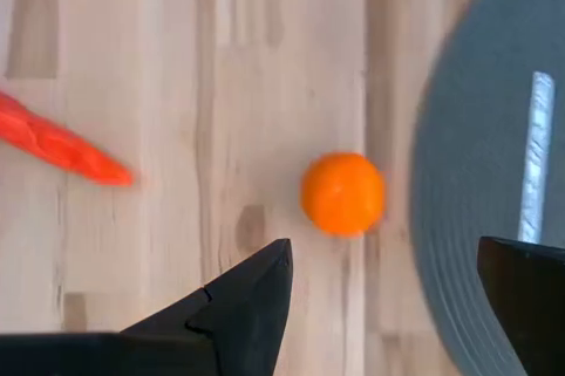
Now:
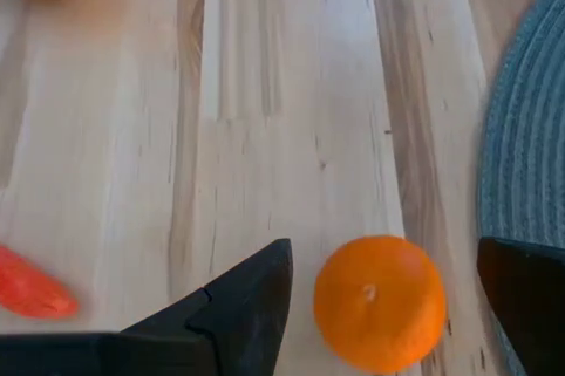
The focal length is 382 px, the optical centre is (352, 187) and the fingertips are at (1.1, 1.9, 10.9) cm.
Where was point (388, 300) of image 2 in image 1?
[348, 195]
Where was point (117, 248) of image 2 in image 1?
[155, 139]
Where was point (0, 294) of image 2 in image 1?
[76, 166]
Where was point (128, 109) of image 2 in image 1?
[153, 26]
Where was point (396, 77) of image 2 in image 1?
[374, 28]
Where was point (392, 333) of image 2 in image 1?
[348, 214]
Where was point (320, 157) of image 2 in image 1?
[310, 88]
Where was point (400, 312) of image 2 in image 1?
[354, 203]
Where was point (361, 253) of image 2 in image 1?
[334, 166]
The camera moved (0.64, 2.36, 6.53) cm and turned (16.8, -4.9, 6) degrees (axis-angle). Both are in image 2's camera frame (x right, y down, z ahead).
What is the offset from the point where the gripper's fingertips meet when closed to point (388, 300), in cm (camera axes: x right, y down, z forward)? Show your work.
In image 1: (348, 195)
Lens distortion: small, but the point shifts too little to triangulate reliably
Depth by eye ≈ 11.4 cm
Right of the camera = (x - centre x) * depth / focal length = (388 - 352) * 11.4 / 382 = 1.1 cm
Down from the camera = (y - centre y) * depth / focal length = (300 - 187) * 11.4 / 382 = 3.4 cm
Offset = (right, down, depth) - fingertips = (1.1, 3.4, 11.4) - (1.1, 1.9, 10.9) = (0.0, 1.5, 0.5) cm
If I closed now, would that point be between the fingertips? maybe
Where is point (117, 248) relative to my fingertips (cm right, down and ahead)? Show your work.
In image 1: (155, 139)
Lens distortion: small
Corrected for the turn = (155, 139) rotated by (-16.8, 4.9, -6) degrees = (194, 270)
Disparity in x = 194 - 117 = 77 px
Pixels from centre = 194 - 352 = -158 px
Depth = (focal length * move right - pixels from centre * move ahead) / disparity = (382 * 0.64 - (-158) * 6.53) / 77 = (244.48 - (-1031.74)) / 77 = 1276.22 / 77 = 16.6 cm
Right of the camera ≈ -10.4 cm
Down from the camera ≈ 2.7 cm
Offset = (right, down, depth) - fingertips = (-10.4, 2.7, 16.6) - (1.1, 1.9, 10.9) = (-11.5, 0.8, 5.7) cm
If I closed now, would that point be between the fingertips? no
